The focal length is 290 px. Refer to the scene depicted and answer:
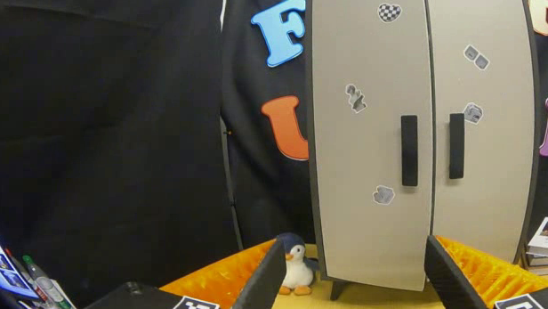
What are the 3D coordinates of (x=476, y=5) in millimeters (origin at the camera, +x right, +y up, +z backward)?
(365, 319, -363)

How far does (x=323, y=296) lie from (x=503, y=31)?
89.8 cm

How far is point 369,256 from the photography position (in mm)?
573

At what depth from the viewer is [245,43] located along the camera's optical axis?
1.24 m

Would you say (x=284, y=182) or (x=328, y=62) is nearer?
(x=328, y=62)

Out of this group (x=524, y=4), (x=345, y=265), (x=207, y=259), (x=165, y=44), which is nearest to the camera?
(x=524, y=4)

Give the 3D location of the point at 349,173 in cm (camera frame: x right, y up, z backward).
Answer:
(14.9, -4.4, -55.8)

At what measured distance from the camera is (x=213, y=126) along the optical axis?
1257 millimetres

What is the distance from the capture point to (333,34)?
1.710ft

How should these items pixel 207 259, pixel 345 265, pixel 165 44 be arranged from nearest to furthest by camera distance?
pixel 345 265 < pixel 165 44 < pixel 207 259

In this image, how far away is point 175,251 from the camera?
106.4 cm

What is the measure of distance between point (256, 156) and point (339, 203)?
75.1 cm

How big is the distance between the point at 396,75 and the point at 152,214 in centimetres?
96.4

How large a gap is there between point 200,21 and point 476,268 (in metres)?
1.29

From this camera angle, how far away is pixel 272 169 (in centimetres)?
130.1

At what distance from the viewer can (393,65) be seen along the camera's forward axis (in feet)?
1.42

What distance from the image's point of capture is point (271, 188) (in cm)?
133.0

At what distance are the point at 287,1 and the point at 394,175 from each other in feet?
3.54

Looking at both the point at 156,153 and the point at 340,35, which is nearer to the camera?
the point at 340,35

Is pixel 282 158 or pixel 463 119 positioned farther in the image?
pixel 282 158

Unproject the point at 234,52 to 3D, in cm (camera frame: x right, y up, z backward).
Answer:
(-20.9, 52.5, -125.0)

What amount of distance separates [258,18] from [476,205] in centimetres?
123.2

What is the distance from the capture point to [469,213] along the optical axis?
0.46 metres
